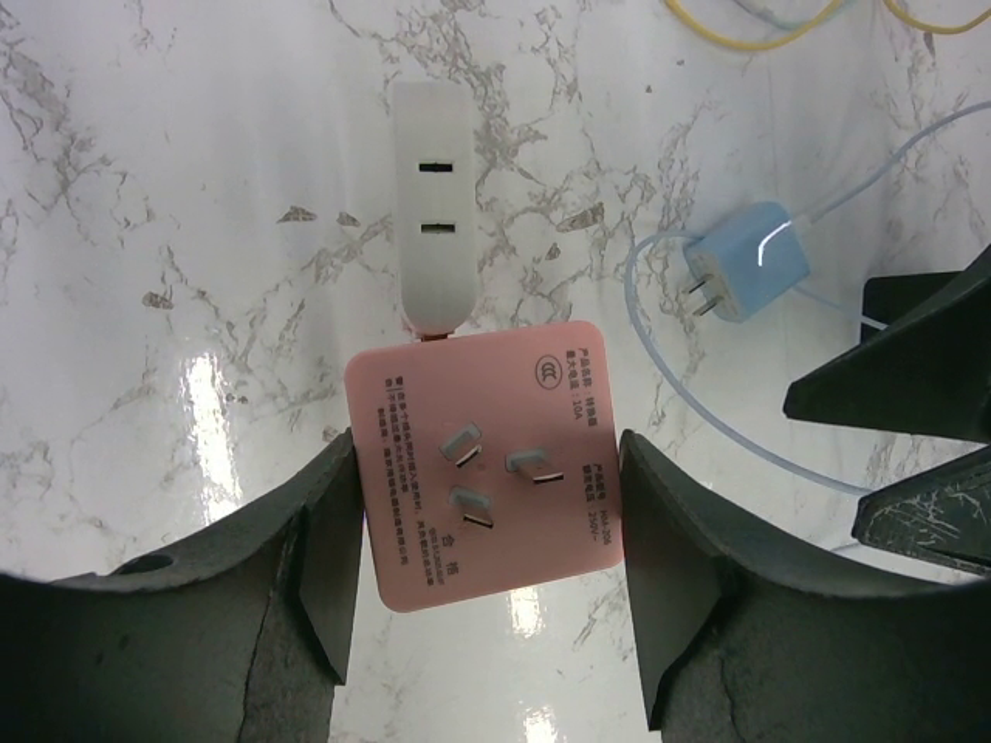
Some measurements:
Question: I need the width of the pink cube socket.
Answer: 5.8 centimeters.

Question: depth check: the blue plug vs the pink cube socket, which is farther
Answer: The blue plug.

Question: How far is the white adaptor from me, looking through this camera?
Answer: 12.5 centimeters.

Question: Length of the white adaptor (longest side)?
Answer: 5.3 centimeters.

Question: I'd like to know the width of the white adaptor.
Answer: 1.6 centimeters.

